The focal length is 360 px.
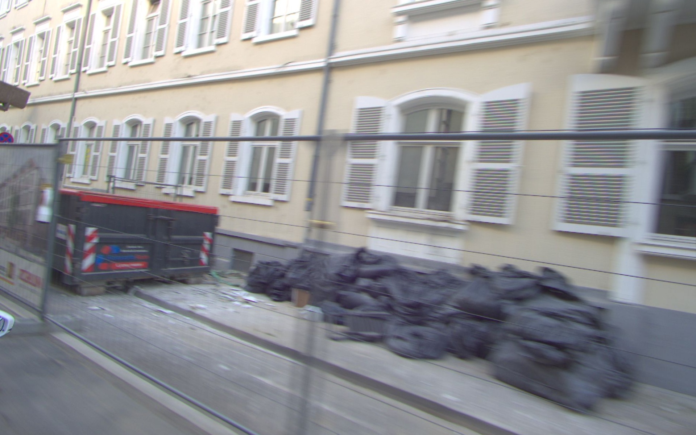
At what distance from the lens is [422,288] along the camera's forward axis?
585 cm

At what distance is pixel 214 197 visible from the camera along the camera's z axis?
9.29m

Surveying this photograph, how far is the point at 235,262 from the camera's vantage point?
888 centimetres

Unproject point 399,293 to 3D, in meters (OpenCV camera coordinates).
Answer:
(0.81, 1.04, 5.82)

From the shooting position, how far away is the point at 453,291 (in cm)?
559

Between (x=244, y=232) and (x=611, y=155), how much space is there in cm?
727

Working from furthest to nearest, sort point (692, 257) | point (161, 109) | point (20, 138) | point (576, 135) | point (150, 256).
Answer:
point (20, 138)
point (161, 109)
point (150, 256)
point (692, 257)
point (576, 135)

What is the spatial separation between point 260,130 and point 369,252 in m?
4.71

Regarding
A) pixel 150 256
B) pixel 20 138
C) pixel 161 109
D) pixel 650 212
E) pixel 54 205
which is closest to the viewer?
pixel 54 205

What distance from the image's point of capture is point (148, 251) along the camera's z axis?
6.20 metres

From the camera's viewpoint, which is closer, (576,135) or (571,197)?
(576,135)

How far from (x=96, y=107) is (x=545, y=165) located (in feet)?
47.6

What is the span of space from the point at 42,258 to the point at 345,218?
466 cm

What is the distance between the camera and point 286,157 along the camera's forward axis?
818cm

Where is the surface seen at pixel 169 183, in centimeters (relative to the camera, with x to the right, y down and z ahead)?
(-522, -121, 1035)

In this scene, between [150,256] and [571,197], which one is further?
[150,256]

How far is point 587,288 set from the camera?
5.16 metres

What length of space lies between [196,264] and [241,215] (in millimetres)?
1963

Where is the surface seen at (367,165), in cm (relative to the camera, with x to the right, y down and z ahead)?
(35, -117, 702)

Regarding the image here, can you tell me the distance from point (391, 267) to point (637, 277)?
3.46m

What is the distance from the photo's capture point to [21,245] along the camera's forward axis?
4.20m

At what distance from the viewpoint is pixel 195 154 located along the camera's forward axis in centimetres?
1074

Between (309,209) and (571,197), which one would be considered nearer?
(571,197)
